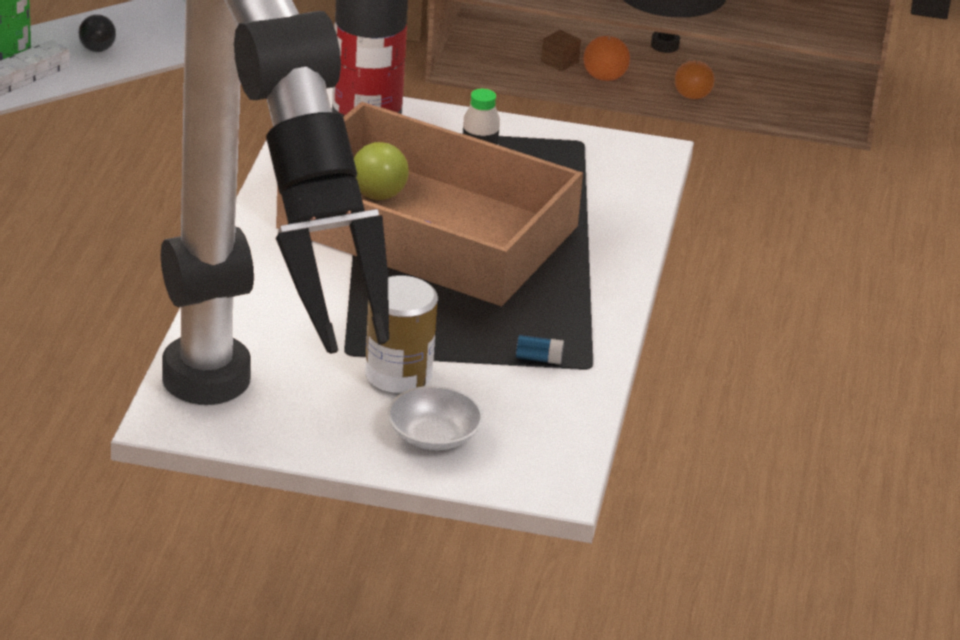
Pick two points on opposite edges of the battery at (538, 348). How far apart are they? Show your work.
Real span ≈ 5.2 cm
Endpoints: (516, 346), (562, 352)
Span in the image = sqrt((562 - 516)^2 + (352 - 346)^2) = 46 px
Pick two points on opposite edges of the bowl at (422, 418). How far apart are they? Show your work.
Real span ≈ 9.9 cm
Endpoints: (389, 418), (482, 418)
Span in the image = 482 - 389 = 93 px
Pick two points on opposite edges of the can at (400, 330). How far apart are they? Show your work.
Real span ≈ 12.6 cm
Endpoints: (398, 392), (403, 276)
Span in the image = sqrt((403 - 398)^2 + (392 - 276)^2) = 116 px
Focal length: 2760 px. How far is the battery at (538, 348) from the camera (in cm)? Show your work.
Distance from the camera = focal length * real span / span in the image = 2760 * 5.2 / 46 = 312.0 cm
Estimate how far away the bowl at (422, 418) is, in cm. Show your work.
Distance from the camera = focal length * real span / span in the image = 2760 * 9.9 / 93 = 293.8 cm
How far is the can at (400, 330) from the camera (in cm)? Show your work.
Distance from the camera = focal length * real span / span in the image = 2760 * 12.6 / 116 = 299.8 cm
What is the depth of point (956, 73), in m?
4.914
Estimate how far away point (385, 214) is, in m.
3.174
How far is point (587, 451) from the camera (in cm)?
295.1
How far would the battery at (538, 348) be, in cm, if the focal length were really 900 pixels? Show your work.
Distance from the camera = focal length * real span / span in the image = 900 * 5.2 / 46 = 101.7 cm
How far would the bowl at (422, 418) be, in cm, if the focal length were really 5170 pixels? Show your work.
Distance from the camera = focal length * real span / span in the image = 5170 * 9.9 / 93 = 550.4 cm
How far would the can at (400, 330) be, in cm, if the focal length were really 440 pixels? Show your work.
Distance from the camera = focal length * real span / span in the image = 440 * 12.6 / 116 = 47.8 cm
